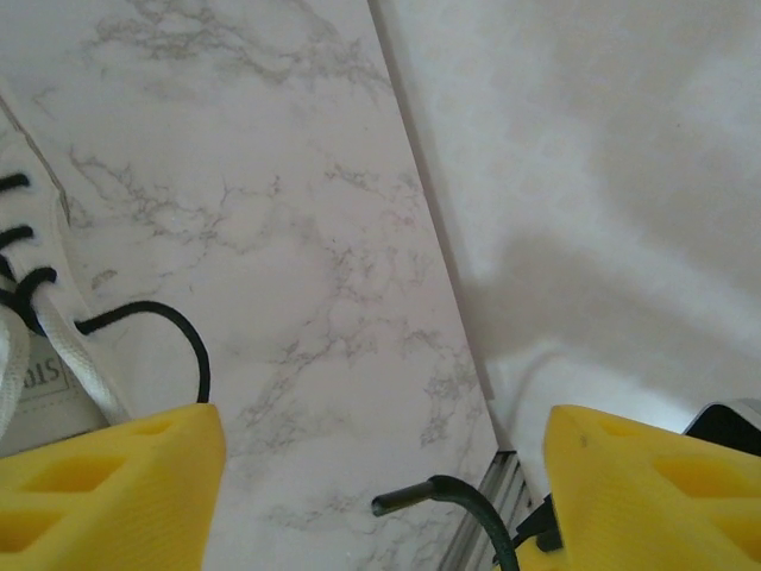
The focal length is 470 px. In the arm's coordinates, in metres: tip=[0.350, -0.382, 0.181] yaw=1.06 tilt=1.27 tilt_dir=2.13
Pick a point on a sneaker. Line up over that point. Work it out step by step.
Sneaker: pixel (60, 377)
Where the gripper would land: (18, 466)
Gap right in the picture ~ -0.022 m (as if seen from straight overhead; perspective puts the point's pixel right of the landing spot)
Gap up in the picture ~ 0.020 m
Picture right, in the arm's axes = (cos(yaw), sin(yaw)) = (cos(1.06), sin(1.06)) = (0.489, 0.872)
Picture up, in the arm's axes = (-sin(yaw), cos(yaw)) = (-0.872, 0.489)
Move = gap right * picture right + gap up * picture up = -0.022 * (0.489, 0.872) + 0.020 * (-0.872, 0.489) = (-0.028, -0.009) m
Goal = tip + move = (0.350, -0.382) + (-0.028, -0.009) = (0.322, -0.391) m
Length of the move = sqrt((-0.028)**2 + (-0.009)**2) = 0.029 m
Lined up before the move (within 0.02 m)? 0.029 >= 0.02, so no
